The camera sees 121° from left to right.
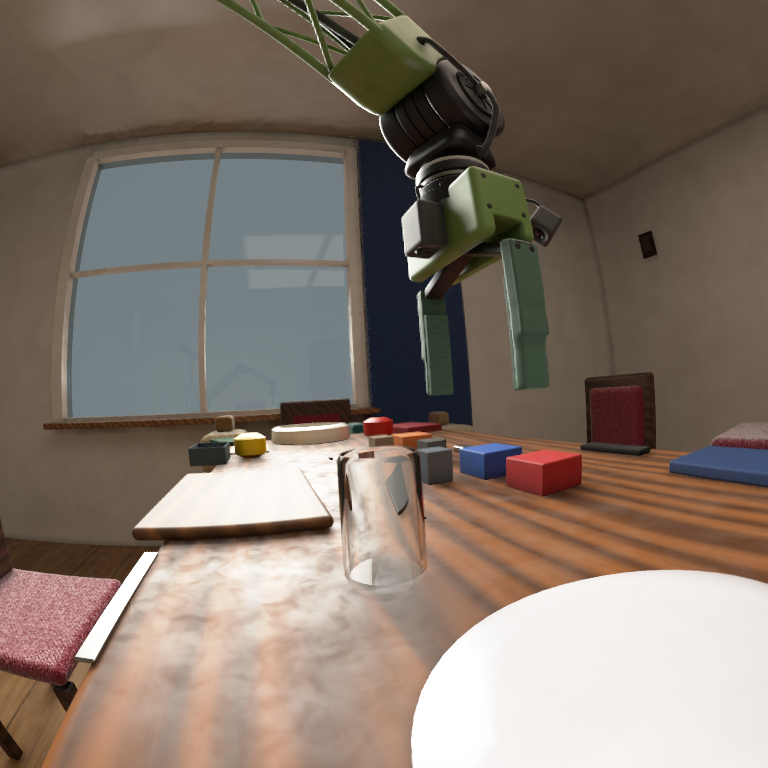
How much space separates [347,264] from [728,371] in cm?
327.1

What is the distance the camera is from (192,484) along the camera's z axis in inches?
23.25

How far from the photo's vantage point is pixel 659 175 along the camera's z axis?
242.6cm

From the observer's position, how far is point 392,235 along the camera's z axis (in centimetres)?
242.7

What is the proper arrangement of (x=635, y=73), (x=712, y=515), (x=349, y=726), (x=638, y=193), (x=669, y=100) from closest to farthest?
(x=349, y=726)
(x=712, y=515)
(x=635, y=73)
(x=669, y=100)
(x=638, y=193)

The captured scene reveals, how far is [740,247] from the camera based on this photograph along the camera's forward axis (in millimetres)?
1821

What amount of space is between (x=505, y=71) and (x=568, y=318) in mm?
2296

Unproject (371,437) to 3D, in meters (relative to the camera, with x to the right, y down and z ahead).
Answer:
(-0.032, 0.137, 0.926)

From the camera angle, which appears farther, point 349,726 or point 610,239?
point 610,239

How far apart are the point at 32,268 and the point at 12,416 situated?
1074 mm

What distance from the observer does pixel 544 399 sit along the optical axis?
9.863 feet

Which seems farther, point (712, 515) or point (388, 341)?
point (388, 341)

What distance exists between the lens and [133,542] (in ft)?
6.111

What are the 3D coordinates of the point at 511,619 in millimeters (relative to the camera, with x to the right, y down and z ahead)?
(79, 147, 184)

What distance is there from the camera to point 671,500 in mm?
349

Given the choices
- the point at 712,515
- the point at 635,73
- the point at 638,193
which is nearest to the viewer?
the point at 712,515

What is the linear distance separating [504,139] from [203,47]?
2.454m

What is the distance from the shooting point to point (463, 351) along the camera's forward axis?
8.394 feet

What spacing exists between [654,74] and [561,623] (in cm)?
322.0

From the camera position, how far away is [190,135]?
2.095 metres

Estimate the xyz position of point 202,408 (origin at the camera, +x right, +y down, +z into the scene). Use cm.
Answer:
(-112.0, 15.1, 204.7)

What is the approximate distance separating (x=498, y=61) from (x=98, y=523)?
407.3cm

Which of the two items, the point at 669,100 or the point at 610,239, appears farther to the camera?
the point at 610,239
